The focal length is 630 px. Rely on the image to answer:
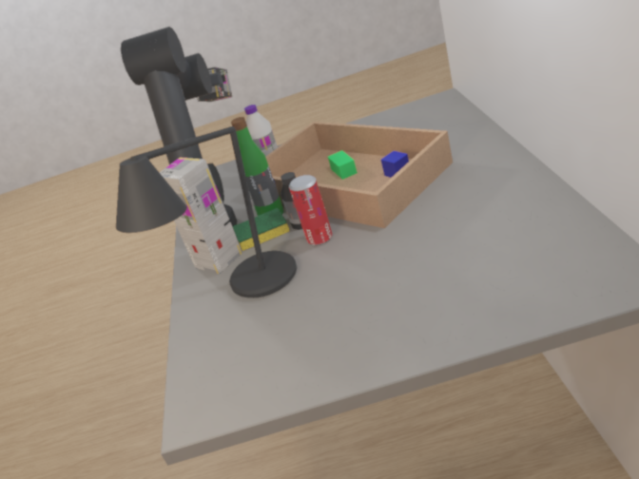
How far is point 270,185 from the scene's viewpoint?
134.4cm

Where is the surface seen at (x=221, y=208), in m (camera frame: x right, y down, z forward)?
(-0.193, -0.061, 1.232)

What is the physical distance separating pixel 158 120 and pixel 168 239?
1544 mm

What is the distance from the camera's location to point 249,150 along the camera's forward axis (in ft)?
4.264

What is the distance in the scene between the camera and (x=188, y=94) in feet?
4.679

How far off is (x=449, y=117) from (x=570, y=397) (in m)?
0.738

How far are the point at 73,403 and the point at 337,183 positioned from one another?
1.215 metres

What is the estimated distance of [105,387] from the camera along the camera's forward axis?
2.043m

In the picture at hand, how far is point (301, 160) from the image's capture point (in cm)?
156.7

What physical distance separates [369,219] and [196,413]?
51.4 centimetres

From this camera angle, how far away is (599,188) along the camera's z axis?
1082 mm

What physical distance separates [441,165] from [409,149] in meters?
0.105

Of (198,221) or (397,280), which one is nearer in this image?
(397,280)

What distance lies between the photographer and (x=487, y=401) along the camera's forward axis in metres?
1.616

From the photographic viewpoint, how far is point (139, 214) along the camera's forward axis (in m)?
0.886

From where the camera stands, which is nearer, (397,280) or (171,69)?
(397,280)

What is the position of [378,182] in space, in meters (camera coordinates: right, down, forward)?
(0.129, -0.126, 1.389)

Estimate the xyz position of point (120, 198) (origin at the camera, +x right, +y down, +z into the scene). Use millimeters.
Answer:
(-287, -60, 897)

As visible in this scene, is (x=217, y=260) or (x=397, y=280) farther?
(x=217, y=260)

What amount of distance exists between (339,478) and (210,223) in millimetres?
733

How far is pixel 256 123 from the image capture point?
1.508 metres
